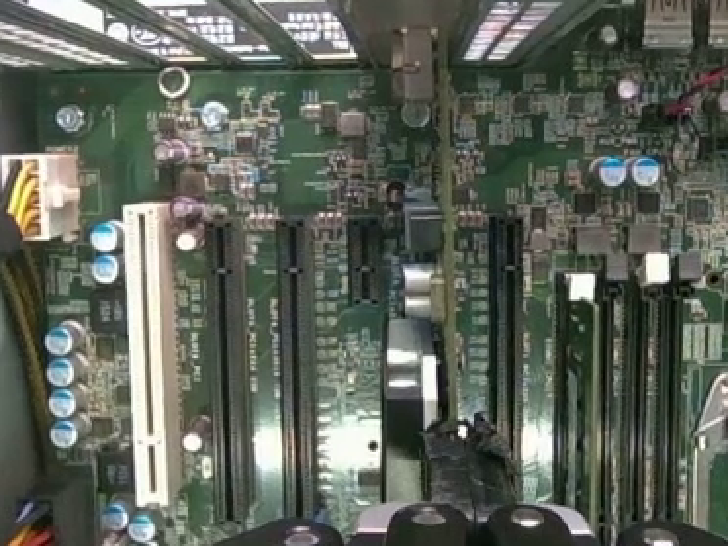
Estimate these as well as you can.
I want to know how far the surface at (409, 435) is from the camera.
6.5 in
What is the Euclidean distance between the surface at (591, 137) and the surface at (53, 284)?
6.4 in
Work out how far the surface at (53, 284) is from the camera's viewpoint.
9.2 in
Please report the distance between the lens and the surface at (421, 110).
8.6 in
Looking at this photo, what's the depth of the surface at (666, 239)?
8.7 in
How far does the surface at (71, 492) lie from the point of view of this shot?
9.0 in
Depth reading at the surface at (591, 137)?
8.6 in
